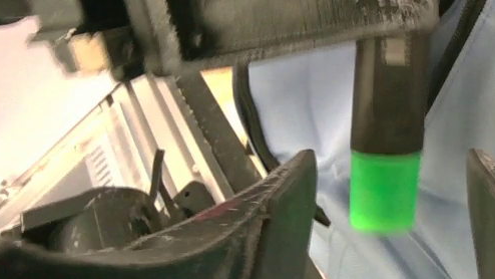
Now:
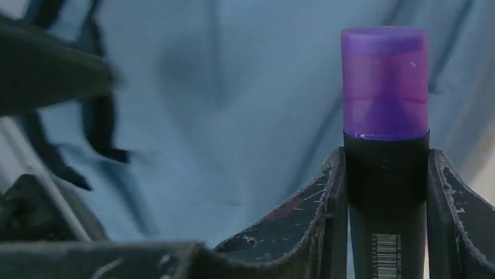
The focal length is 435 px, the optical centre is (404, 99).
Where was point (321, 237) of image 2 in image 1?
on the gripper
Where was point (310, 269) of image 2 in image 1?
on the gripper
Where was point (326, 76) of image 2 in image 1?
out of view
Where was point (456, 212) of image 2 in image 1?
on the gripper
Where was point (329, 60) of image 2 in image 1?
out of view
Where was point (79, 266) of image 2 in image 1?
on the gripper
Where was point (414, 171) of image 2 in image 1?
moved
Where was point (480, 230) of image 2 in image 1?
on the gripper
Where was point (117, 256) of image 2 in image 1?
on the gripper
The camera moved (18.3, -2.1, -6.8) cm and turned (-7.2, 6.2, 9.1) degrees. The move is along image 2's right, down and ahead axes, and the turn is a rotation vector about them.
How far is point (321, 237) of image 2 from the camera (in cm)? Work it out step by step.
In image 1: it moves with the camera, so can't triangulate
Depth by eye ≈ 8.1 cm
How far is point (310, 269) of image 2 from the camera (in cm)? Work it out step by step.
In image 1: it moves with the camera, so can't triangulate
Depth by eye ≈ 6.7 cm
